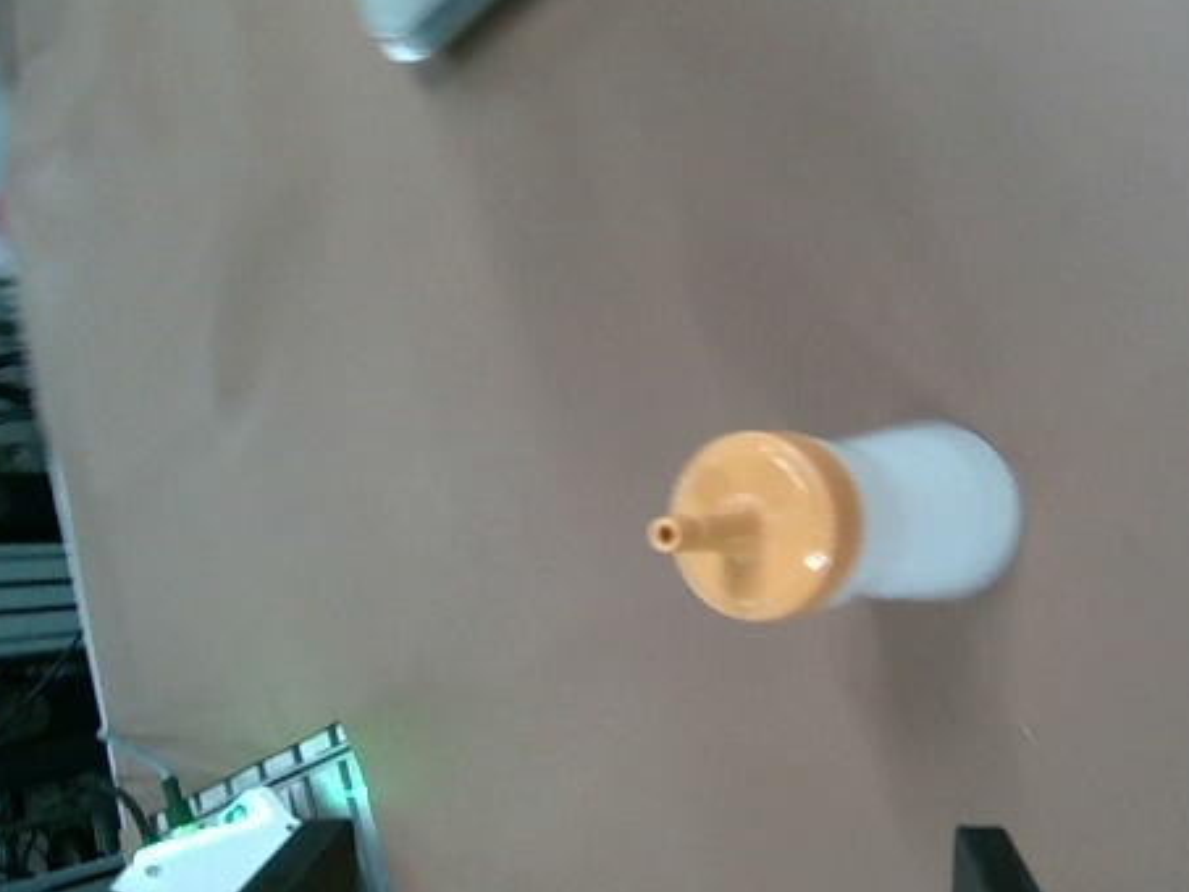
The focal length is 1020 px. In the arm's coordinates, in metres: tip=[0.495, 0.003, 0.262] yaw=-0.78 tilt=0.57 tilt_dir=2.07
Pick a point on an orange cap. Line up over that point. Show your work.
Orange cap: pixel (762, 531)
Where the gripper would land: (1060, 652)
Offset right in the image ≈ -0.041 m
Offset up in the image ≈ 0.050 m
Image right, in the arm's axes = (cos(yaw), sin(yaw)) = (cos(-0.78), sin(-0.78)) = (0.711, -0.703)
Image up, in the arm's axes = (-sin(yaw), cos(yaw)) = (0.703, 0.711)
Move = offset right × image right + offset up × image up = -0.041 × (0.711, -0.703) + 0.050 × (0.703, 0.711) = (0.006, 0.064) m
Target = tip + move = (0.495, 0.003) + (0.006, 0.064) = (0.501, 0.067) m
Distance to move = √(0.006² + 0.064²) = 0.064 m
Already lined up (within 0.02 m)? 0.064 ≥ 0.02, so no
